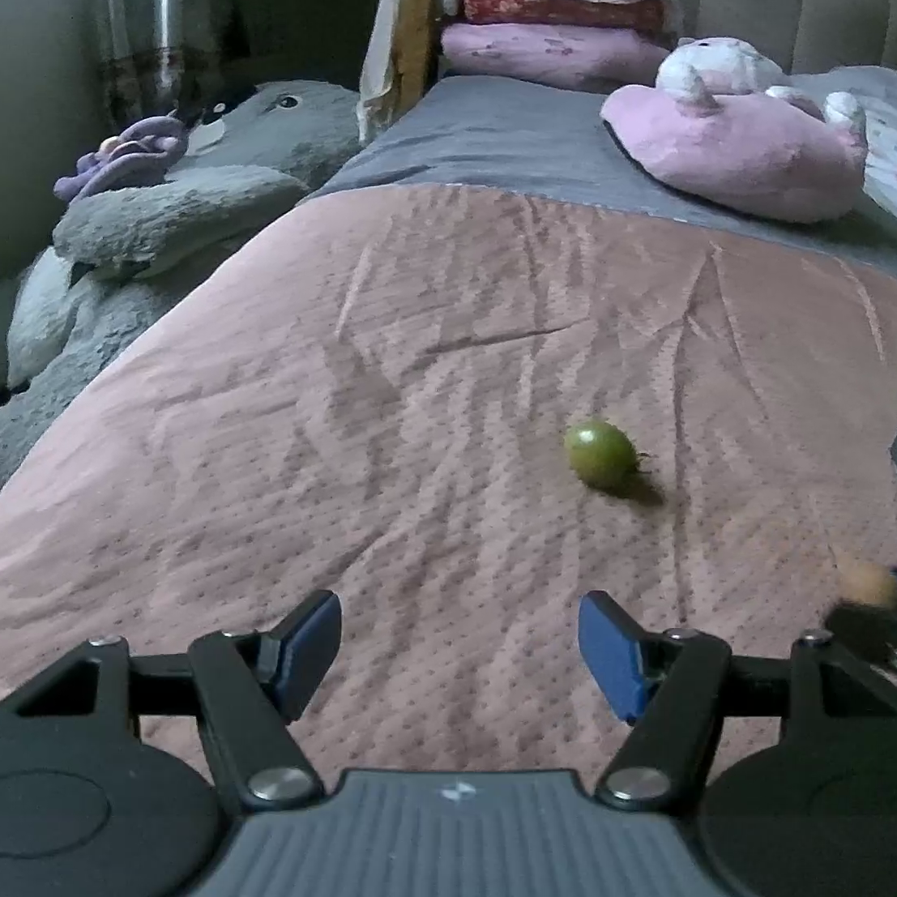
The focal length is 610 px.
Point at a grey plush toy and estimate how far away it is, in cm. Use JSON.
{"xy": [178, 204], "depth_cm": 70.2}
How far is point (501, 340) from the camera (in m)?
0.36
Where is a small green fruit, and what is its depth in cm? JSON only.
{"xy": [598, 454], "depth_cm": 28.0}
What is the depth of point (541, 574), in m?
0.25
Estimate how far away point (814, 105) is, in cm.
55.7
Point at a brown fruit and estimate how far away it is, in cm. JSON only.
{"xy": [868, 583], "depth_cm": 17.0}
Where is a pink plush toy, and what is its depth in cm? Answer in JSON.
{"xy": [745, 137], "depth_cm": 52.2}
